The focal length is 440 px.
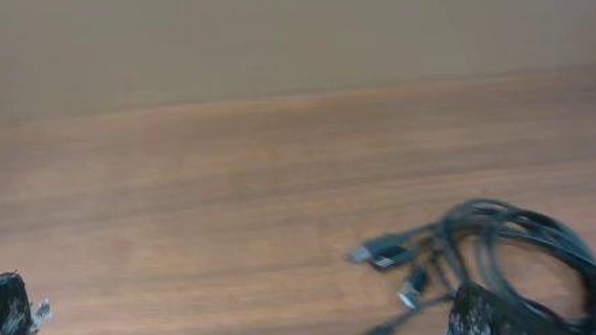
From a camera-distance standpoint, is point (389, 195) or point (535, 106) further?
point (535, 106)

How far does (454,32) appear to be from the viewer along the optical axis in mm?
623

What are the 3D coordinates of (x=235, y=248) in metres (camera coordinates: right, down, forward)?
(-0.052, 0.066, 0.363)

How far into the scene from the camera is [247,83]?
24.19 inches

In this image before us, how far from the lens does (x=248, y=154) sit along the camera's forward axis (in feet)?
1.605

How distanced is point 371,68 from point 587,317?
0.409m

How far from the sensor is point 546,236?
35.8 centimetres

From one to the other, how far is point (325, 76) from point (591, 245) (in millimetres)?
372

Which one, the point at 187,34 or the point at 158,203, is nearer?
the point at 158,203

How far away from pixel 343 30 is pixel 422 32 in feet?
0.360

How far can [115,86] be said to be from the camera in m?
0.583

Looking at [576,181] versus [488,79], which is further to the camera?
[488,79]

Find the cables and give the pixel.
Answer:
[491,255]

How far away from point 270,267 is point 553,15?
548 millimetres

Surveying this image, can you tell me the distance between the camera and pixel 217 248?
0.363 metres

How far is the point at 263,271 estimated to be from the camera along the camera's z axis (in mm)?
341

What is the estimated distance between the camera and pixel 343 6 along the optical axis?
57.8 centimetres

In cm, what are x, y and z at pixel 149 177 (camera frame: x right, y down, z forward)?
(-15.6, 1.1, 45.2)
